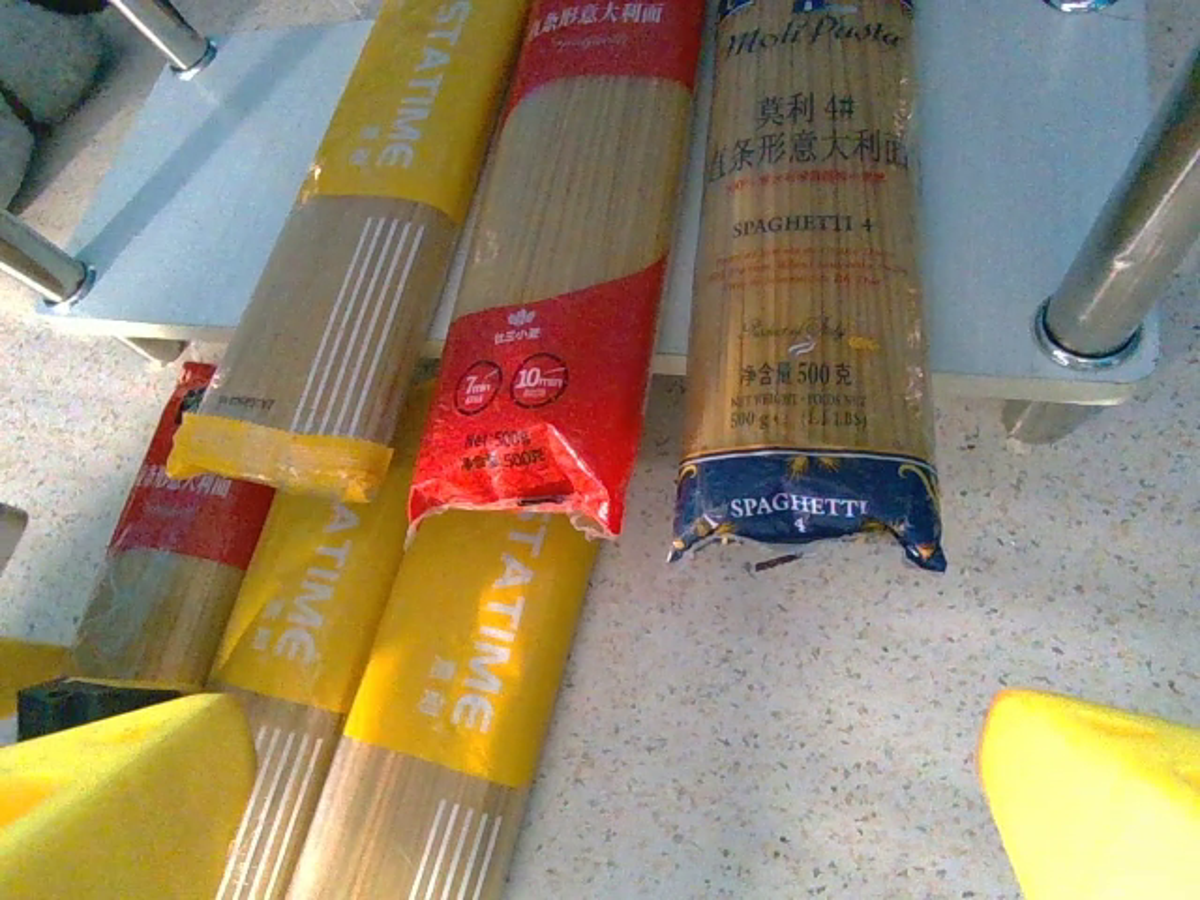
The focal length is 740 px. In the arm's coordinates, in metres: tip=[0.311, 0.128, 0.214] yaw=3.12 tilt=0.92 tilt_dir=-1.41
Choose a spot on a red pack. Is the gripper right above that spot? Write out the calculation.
Red pack: pixel (535, 420)
Going straight down, the gripper lands at: (742, 775)
Offset right in the image ≈ -0.050 m
Offset up in the image ≈ 0.106 m
Image right, in the arm's axes = (cos(yaw), sin(yaw)) = (cos(3.12), sin(3.12)) = (-1.000, 0.022)
Image up, in the arm's axes = (-sin(yaw), cos(yaw)) = (-0.022, -1.000)
Move = offset right × image right + offset up × image up = -0.050 × (-1.000, 0.022) + 0.106 × (-0.022, -1.000) = (0.048, -0.107) m
Goal = tip + move = (0.311, 0.128) + (0.048, -0.107) = (0.359, 0.021) m
Length of the move = √(0.048² + (-0.107)²) = 0.117 m
Lined up (within 0.02 m)? 0.117 ≥ 0.02, so no
